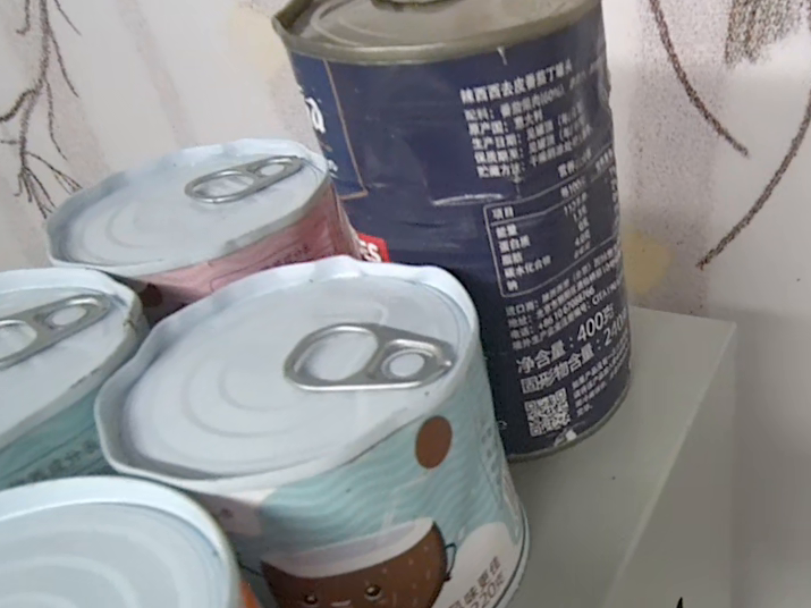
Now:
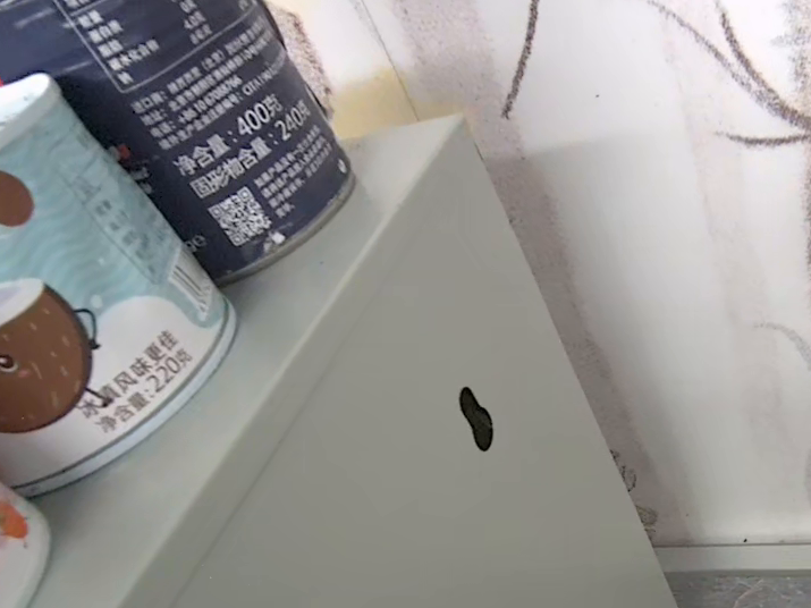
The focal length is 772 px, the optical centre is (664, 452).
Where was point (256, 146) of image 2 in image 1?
[584, 351]
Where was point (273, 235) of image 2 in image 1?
[568, 432]
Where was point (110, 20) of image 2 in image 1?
[523, 235]
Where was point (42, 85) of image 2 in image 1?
[464, 301]
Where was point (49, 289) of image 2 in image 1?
[435, 527]
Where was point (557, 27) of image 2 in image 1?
[786, 212]
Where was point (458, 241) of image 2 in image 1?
[707, 451]
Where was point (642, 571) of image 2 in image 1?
out of view
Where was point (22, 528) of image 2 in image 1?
out of view
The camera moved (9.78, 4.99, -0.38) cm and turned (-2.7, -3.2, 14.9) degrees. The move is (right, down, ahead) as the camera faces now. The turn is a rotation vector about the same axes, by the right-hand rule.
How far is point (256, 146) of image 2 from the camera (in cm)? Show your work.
Match in image 1: (584, 351)
Lens distortion: small, but non-square pixels can throw off triangulation
Depth: about 21.7 cm
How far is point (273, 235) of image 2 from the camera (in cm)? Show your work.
Match in image 1: (568, 432)
Lens distortion: small, but non-square pixels can throw off triangulation
Depth: about 22.7 cm
